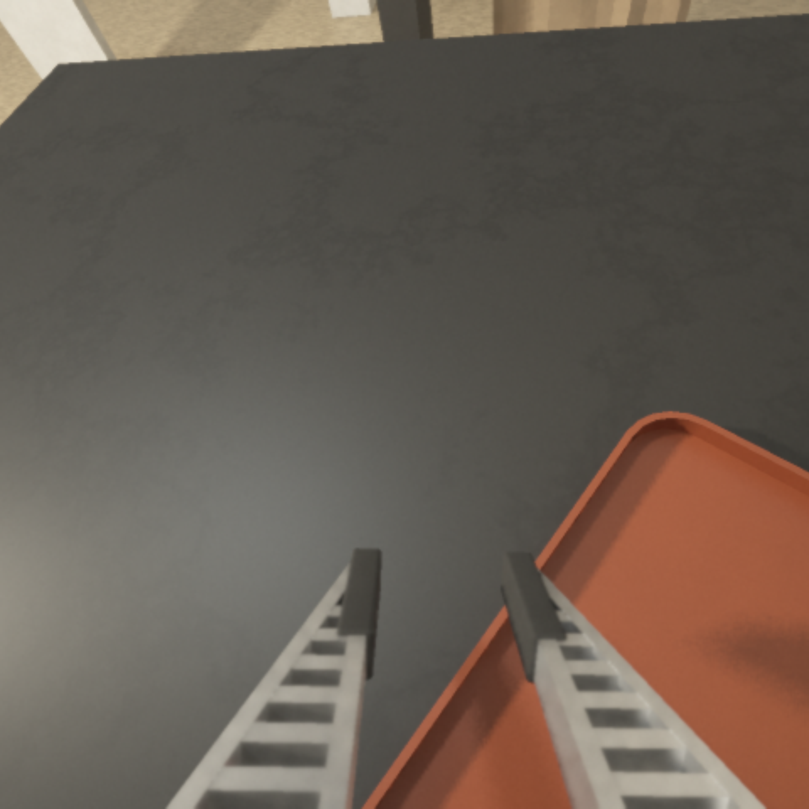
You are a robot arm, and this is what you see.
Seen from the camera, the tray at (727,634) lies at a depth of 147 mm.
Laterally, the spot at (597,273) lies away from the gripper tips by 74 mm to the right.
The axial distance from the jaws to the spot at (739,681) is 7 mm.
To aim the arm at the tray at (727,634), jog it 82 mm to the right and 31 mm down.
